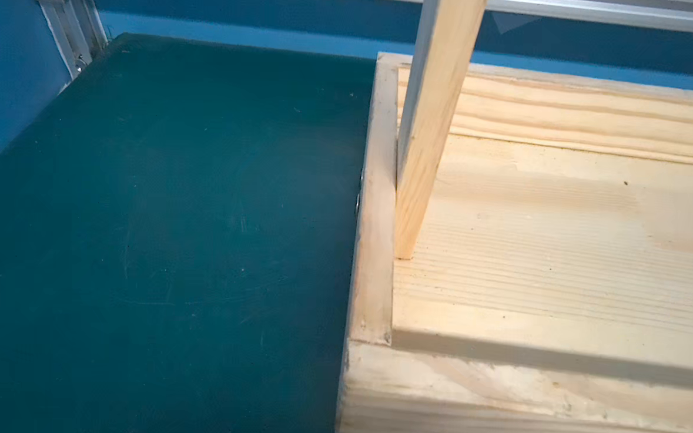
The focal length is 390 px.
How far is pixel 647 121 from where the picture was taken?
0.892 ft

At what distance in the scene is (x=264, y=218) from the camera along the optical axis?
23.7 centimetres

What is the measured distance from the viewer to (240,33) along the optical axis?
15.15 inches

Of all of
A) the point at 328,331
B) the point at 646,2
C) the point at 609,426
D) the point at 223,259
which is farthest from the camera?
the point at 646,2

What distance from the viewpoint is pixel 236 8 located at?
0.374 m

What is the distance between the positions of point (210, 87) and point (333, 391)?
0.827ft

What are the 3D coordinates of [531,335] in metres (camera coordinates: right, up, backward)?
(0.087, -0.053, -0.185)

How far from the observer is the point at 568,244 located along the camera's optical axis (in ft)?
0.736

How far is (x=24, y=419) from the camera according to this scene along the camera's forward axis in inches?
6.21

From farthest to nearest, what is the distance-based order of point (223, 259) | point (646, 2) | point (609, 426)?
point (646, 2) → point (223, 259) → point (609, 426)

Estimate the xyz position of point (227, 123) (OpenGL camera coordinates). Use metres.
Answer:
(-0.089, 0.064, -0.296)

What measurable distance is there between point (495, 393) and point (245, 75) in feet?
0.996

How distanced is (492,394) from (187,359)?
131 mm

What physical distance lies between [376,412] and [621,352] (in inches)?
5.01

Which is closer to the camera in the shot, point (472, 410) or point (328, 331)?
point (472, 410)

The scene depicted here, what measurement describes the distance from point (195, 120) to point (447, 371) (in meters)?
0.251

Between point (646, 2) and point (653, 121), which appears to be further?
point (646, 2)

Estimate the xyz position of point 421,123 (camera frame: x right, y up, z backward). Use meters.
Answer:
(0.029, 0.033, -0.154)

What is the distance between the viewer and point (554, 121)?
0.277m

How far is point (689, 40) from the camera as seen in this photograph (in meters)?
0.358

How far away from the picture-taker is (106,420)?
159 millimetres

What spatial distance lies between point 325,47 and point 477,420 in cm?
34.0

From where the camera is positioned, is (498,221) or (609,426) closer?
(609,426)
